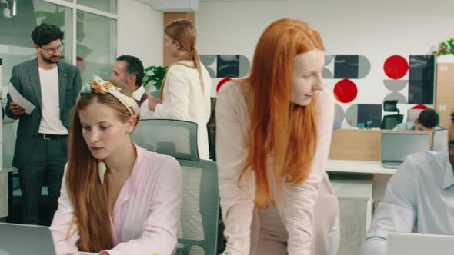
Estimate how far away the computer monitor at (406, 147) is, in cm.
394.5
